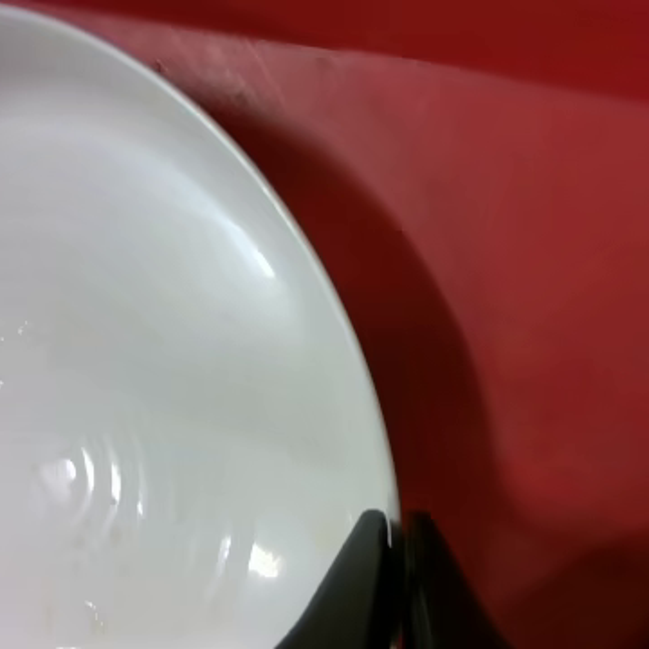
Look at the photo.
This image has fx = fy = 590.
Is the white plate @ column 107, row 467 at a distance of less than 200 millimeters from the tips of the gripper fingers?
yes
